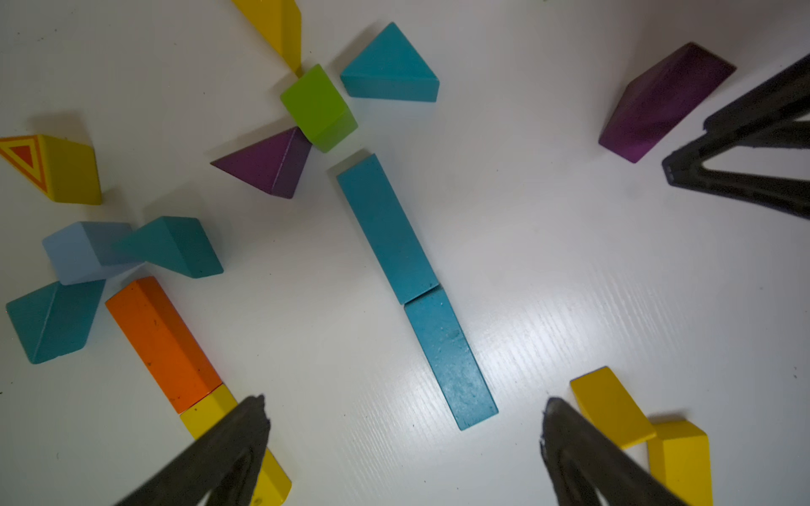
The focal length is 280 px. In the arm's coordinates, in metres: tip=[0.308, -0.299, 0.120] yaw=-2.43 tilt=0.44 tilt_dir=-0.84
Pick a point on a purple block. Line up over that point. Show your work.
Purple block: pixel (665, 93)
Spot straight below the gripper: (406, 322)
Gap right in the picture ~ 0.137 m
Gap up in the picture ~ 0.126 m
Picture right, in the arm's axes = (cos(yaw), sin(yaw)) = (cos(-2.43), sin(-2.43)) = (-0.757, -0.653)
Picture up, in the arm's axes = (-sin(yaw), cos(yaw)) = (0.653, -0.757)
Move = gap right * picture right + gap up * picture up = 0.137 * (-0.757, -0.653) + 0.126 * (0.653, -0.757) = (-0.021, -0.185) m
Goal = tip + move = (0.308, -0.299) + (-0.021, -0.185) = (0.287, -0.484) m
Distance to move = sqrt((-0.021)**2 + (-0.185)**2) = 0.186 m
Lined up already (within 0.02 m)? 0.186 >= 0.02, so no
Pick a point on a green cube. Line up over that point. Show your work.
Green cube: pixel (313, 100)
Spot straight below the gripper: (406, 322)
Gap right in the picture ~ -0.053 m
Gap up in the picture ~ 0.130 m
Picture right, in the arm's axes = (cos(yaw), sin(yaw)) = (cos(-2.43), sin(-2.43)) = (-0.757, -0.653)
Picture up, in the arm's axes = (-sin(yaw), cos(yaw)) = (0.653, -0.757)
Move = gap right * picture right + gap up * picture up = -0.053 * (-0.757, -0.653) + 0.130 * (0.653, -0.757) = (0.125, -0.064) m
Goal = tip + move = (0.308, -0.299) + (0.125, -0.064) = (0.433, -0.363) m
Distance to move = sqrt(0.125**2 + (-0.064)**2) = 0.140 m
Lined up already (within 0.02 m)? 0.140 >= 0.02, so no
